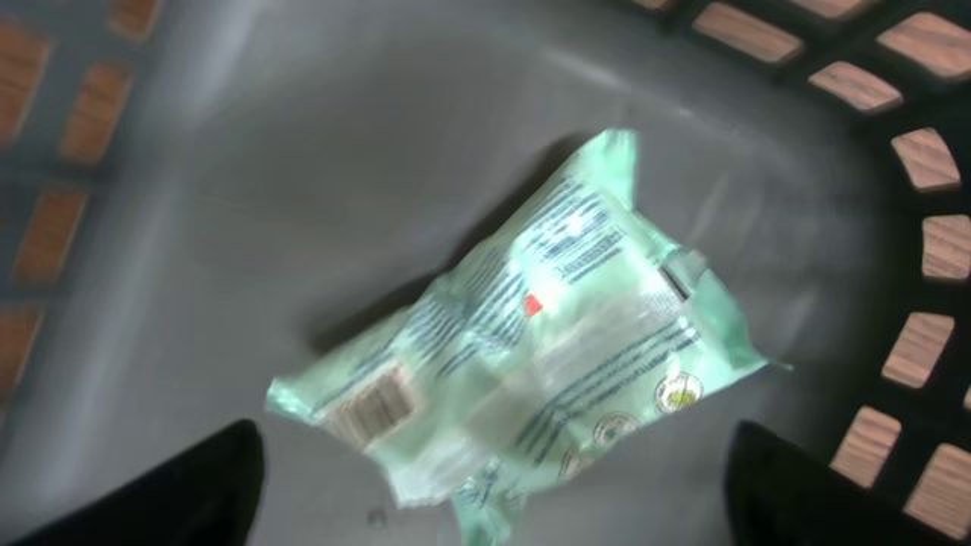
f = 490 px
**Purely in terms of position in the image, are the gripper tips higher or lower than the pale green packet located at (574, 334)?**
Lower.

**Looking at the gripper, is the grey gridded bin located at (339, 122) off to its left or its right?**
Left.

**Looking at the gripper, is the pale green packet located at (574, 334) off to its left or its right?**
Right.

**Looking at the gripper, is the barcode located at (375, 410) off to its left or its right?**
Left.

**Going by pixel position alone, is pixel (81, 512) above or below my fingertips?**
Below.

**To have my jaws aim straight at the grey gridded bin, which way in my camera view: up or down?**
Up.

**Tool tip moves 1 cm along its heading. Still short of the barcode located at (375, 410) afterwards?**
Yes.

